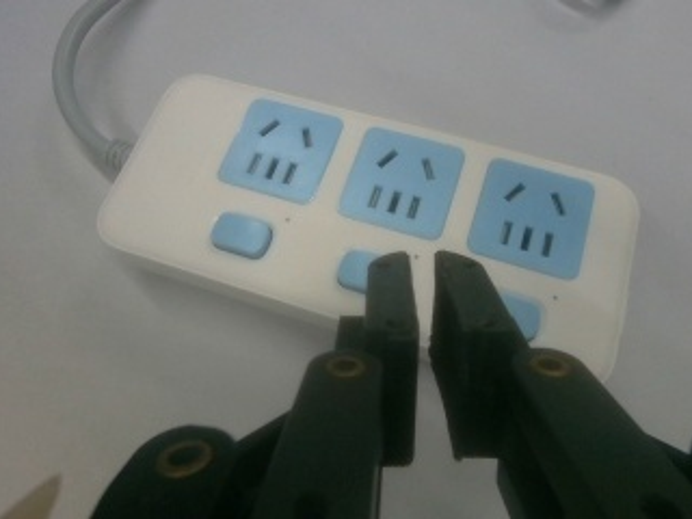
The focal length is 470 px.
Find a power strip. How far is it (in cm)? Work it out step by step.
Location: (277, 187)
Edges: (127, 166), (625, 287)
Span in the image = sqrt((625 - 127)^2 + (287 - 166)^2) = 512 px
Real span: about 16.3 cm
Distance from the camera = focal length * real span / span in the image = 470 * 16.3 / 512 = 15.0 cm
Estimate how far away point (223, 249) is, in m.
0.145
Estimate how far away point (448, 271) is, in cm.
9.2
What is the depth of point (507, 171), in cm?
15.1
